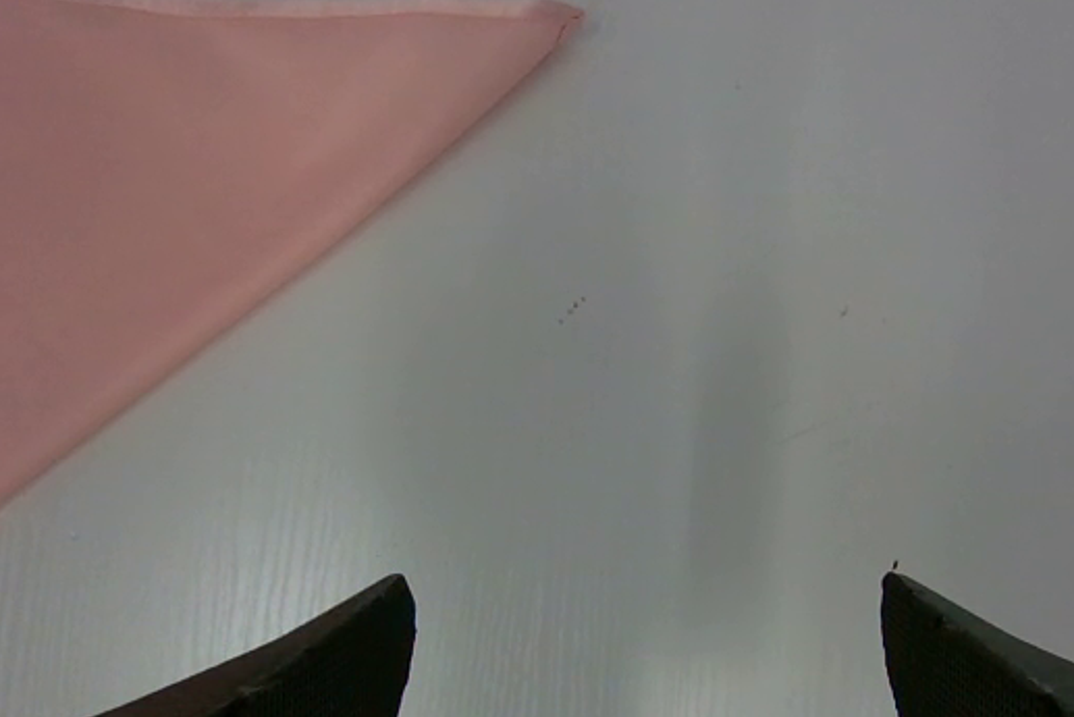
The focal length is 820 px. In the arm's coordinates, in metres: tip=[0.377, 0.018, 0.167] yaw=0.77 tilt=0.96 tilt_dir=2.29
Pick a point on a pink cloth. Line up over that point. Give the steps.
Pink cloth: pixel (190, 146)
Going straight down, the gripper lands at: (615, 557)
Error right in the image: about -0.162 m
Error up in the image: about 0.156 m
Image right, in the arm's axes = (cos(yaw), sin(yaw)) = (cos(0.77), sin(0.77)) = (0.718, 0.696)
Image up, in the arm's axes = (-sin(yaw), cos(yaw)) = (-0.696, 0.718)
Move = error right * image right + error up * image up = -0.162 * (0.718, 0.696) + 0.156 * (-0.696, 0.718) = (-0.225, -0.001) m
New position = tip + move = (0.377, 0.018) + (-0.225, -0.001) = (0.152, 0.017) m
Length of the move = sqrt((-0.225)^2 + (-0.001)^2) = 0.225 m
Already lined up (within 0.02 m)? 0.225 >= 0.02, so no
